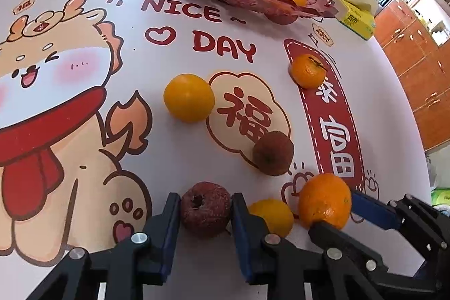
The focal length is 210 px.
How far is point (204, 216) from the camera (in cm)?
10.6
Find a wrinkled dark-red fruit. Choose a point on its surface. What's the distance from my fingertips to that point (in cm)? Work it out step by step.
Where the fingertips would meet: pixel (201, 201), depth ≈ 13.1 cm
Wrinkled dark-red fruit: pixel (206, 210), depth ≈ 10.7 cm
Forward = object depth - fingertip depth = 10.7 - 13.1 = -2.4 cm
Right of the fingertips ≈ 0.2 cm
Down from the fingertips ≈ -0.2 cm
Straight-line distance = √(forward² + right² + down²) = √((-2.4)² + 0.2² + (-0.2)²) = 2.4 cm
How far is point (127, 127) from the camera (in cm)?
13.7
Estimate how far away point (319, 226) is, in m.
0.106
